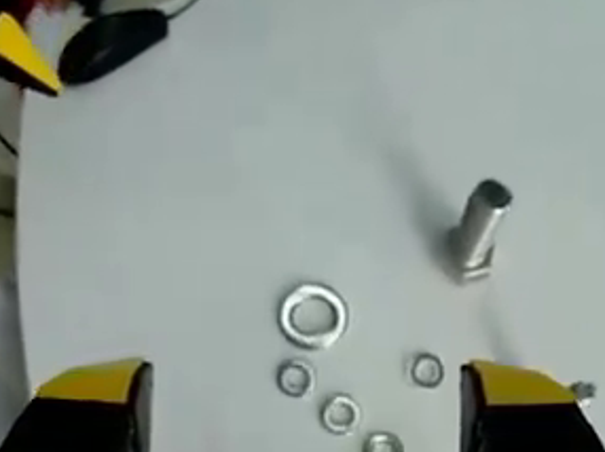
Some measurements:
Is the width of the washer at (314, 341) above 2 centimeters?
yes

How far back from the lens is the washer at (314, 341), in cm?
22.1 centimeters

